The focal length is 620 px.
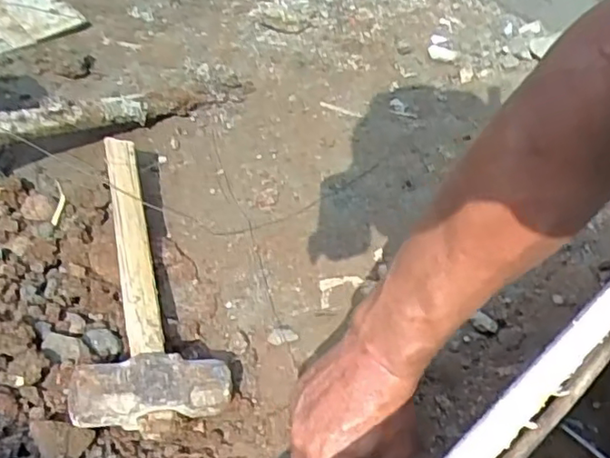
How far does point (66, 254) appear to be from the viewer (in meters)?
0.552

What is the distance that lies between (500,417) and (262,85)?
0.557m

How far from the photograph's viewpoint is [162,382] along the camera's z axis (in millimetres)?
438

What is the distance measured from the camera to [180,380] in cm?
44.5

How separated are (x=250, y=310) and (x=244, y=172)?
0.169m

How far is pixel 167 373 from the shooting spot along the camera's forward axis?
44.4 centimetres

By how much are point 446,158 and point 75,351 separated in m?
0.425

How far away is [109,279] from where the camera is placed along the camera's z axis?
0.539 m

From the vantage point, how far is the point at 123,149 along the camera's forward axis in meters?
0.583

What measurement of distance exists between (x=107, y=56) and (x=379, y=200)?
1.342ft

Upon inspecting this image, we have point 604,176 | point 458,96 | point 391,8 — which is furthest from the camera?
point 391,8

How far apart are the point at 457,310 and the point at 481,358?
0.178 metres

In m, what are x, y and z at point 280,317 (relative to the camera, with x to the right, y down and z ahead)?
(-0.022, 0.077, 0.544)

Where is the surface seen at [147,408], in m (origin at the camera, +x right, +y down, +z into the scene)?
(-0.108, 0.123, 0.426)

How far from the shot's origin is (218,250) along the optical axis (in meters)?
0.577

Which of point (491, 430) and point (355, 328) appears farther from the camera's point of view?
point (355, 328)

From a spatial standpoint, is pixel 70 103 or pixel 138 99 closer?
pixel 70 103

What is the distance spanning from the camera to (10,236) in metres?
0.568

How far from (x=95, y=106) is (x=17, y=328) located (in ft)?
0.837

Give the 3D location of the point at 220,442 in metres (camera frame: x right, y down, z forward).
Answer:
(-0.065, 0.162, 0.475)

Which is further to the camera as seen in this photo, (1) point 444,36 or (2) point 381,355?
(1) point 444,36

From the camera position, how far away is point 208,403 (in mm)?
453

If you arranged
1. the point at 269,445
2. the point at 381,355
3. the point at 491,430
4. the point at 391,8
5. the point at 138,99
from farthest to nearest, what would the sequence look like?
1. the point at 391,8
2. the point at 138,99
3. the point at 269,445
4. the point at 381,355
5. the point at 491,430
